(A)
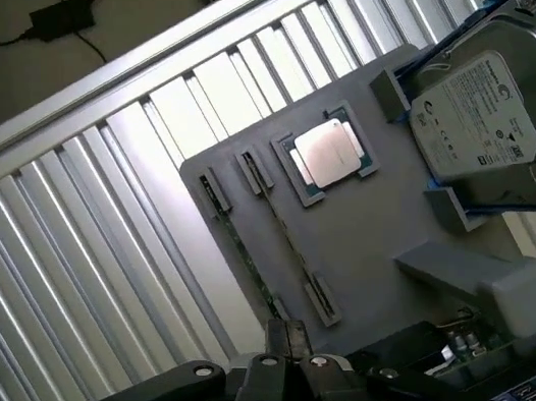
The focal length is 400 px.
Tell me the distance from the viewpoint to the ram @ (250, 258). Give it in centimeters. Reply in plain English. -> I'd say 31.1 centimetres.
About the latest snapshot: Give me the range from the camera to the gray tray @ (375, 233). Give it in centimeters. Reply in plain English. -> 31.4 centimetres from the camera.
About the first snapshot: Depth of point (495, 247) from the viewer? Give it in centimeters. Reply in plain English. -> It's 31.8 centimetres away.
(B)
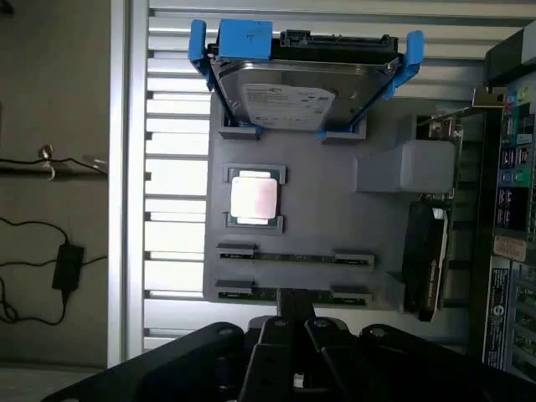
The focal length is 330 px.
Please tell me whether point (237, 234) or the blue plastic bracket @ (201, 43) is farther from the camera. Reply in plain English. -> That's point (237, 234).
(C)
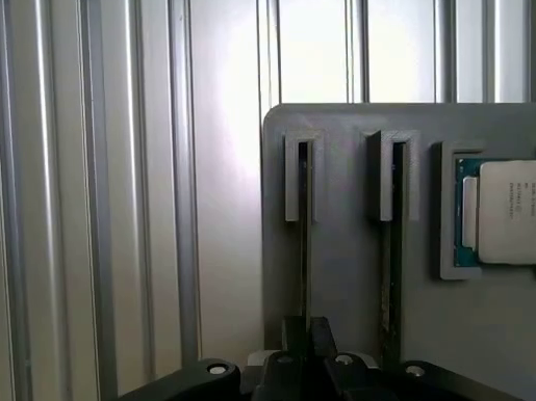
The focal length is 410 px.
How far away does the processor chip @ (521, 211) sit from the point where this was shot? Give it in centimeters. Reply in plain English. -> About 16.3 centimetres from the camera.
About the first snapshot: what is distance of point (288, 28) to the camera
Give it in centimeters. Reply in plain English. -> Maybe 32.1 centimetres.
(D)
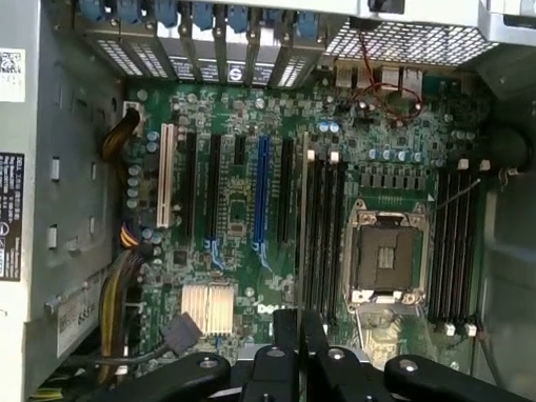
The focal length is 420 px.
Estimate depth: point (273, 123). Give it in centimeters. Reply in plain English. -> Maybe 36.3 centimetres.
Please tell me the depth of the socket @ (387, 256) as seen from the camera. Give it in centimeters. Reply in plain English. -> Approximately 37.5 centimetres.
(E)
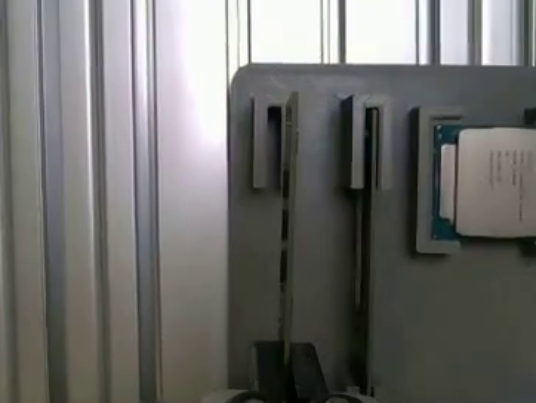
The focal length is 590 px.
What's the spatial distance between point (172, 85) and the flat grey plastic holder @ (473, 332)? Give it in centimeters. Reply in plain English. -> About 16.1 centimetres.
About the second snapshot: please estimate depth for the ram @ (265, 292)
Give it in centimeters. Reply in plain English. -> It's 31.6 centimetres away.
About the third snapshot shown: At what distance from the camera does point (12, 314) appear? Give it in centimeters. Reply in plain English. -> 18.7 centimetres or so.
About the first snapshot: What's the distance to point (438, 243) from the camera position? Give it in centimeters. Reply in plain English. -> That's 29.9 centimetres.
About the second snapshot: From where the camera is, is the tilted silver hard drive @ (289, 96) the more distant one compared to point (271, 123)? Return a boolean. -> False
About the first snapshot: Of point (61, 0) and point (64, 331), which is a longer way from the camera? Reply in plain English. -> Point (61, 0) is further.
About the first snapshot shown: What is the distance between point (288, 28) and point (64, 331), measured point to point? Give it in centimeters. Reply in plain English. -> I get 30.2 centimetres.
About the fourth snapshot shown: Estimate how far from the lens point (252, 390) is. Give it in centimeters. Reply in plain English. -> Somewhere near 8.8 centimetres.
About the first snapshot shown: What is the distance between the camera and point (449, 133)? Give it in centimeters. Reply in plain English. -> I'd say 26.2 centimetres.
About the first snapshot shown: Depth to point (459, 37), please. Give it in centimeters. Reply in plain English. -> Estimated at 21.8 centimetres.
